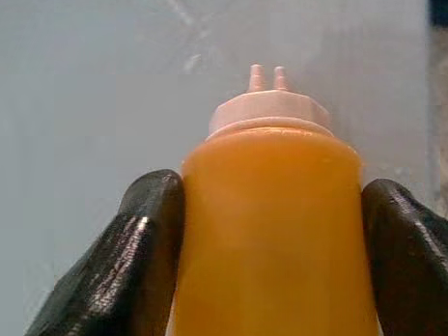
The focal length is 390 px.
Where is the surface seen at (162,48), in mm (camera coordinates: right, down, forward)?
(-29, -56, 185)

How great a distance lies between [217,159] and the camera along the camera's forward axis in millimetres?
92

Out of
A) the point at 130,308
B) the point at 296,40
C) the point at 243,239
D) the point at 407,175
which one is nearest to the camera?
the point at 130,308

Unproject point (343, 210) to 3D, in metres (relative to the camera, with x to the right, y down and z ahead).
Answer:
(0.027, 0.009, 0.086)

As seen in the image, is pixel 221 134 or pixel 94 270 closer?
pixel 94 270

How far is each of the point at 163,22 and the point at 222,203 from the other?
135 millimetres

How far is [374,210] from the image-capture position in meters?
0.086

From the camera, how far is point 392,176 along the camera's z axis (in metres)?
0.117

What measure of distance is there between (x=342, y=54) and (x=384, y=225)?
0.272 ft

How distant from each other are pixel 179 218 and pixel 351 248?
39 millimetres

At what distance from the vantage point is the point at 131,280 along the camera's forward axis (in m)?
0.063

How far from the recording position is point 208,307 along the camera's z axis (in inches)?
3.15

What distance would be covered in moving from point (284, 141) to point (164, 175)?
30 millimetres

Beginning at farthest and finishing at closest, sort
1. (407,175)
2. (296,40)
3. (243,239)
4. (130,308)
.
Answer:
1. (296,40)
2. (407,175)
3. (243,239)
4. (130,308)

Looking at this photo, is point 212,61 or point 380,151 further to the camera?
point 212,61

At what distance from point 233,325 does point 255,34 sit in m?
0.125

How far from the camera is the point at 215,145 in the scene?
0.310 ft

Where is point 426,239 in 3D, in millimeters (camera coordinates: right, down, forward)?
(36, 13, 67)

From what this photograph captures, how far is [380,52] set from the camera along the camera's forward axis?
13.7cm

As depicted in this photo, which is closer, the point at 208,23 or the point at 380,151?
the point at 380,151

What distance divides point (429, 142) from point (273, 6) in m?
0.090

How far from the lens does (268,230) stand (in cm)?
8.1

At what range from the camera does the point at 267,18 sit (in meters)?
0.167
